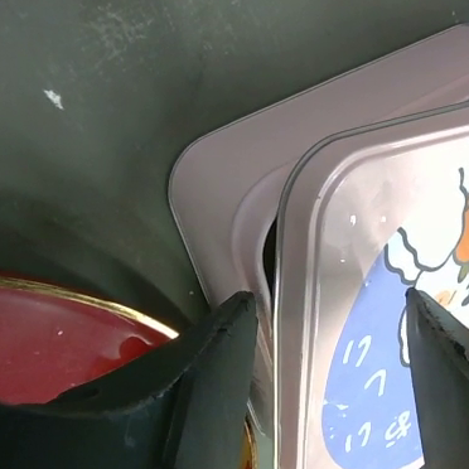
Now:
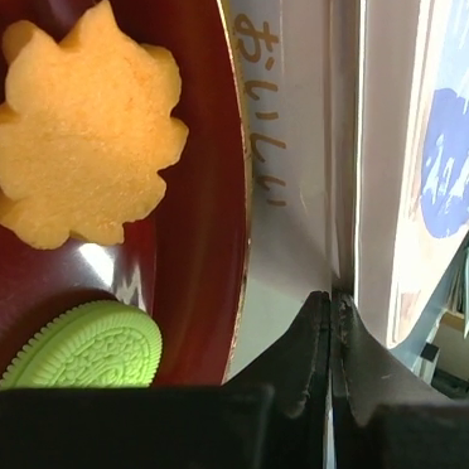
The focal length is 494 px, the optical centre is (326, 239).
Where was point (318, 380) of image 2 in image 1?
on the gripper
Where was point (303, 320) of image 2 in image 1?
on the gripper
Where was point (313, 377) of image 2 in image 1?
on the gripper
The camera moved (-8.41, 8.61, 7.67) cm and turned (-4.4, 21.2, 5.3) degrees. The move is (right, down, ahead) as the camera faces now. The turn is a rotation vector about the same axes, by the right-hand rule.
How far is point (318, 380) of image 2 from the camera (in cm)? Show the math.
Match in image 1: it moves with the camera, so can't triangulate
Depth ≈ 8.4 cm
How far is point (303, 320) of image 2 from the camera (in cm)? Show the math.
Match in image 1: it moves with the camera, so can't triangulate
Depth ≈ 11.7 cm
